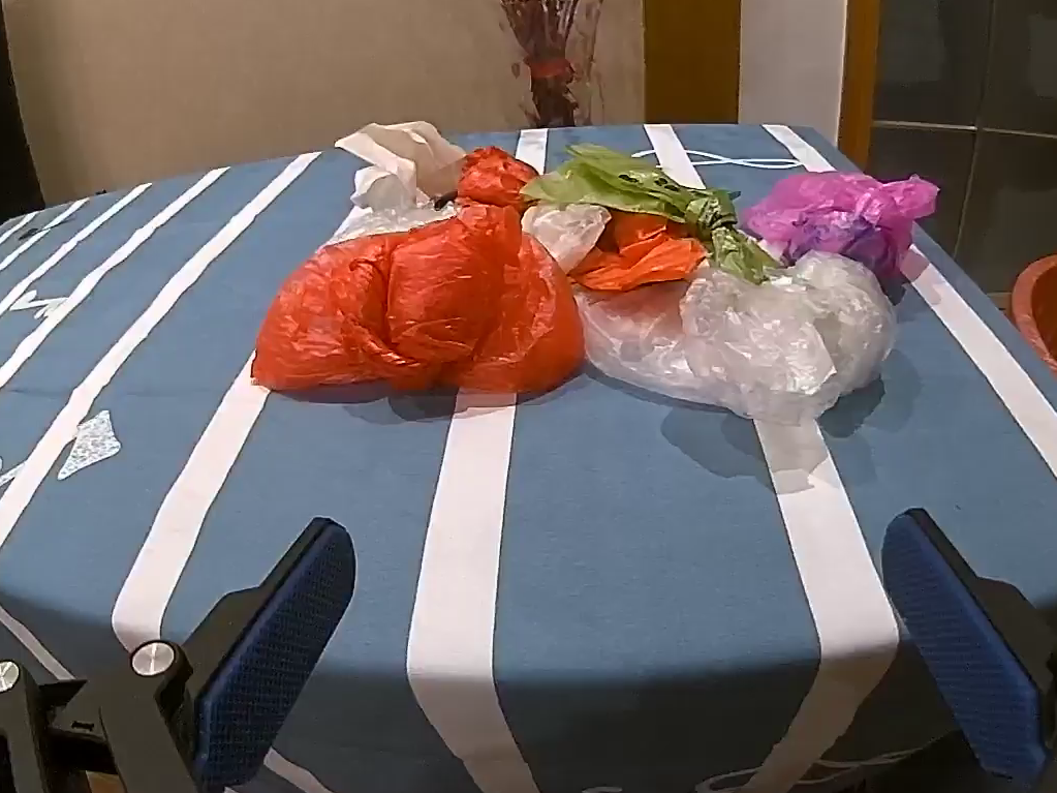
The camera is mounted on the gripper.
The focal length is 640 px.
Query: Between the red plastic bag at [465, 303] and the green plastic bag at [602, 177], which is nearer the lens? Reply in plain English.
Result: Pretty sure it's the red plastic bag.
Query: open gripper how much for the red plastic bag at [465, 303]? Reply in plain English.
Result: I'd put it at 7.3 centimetres.
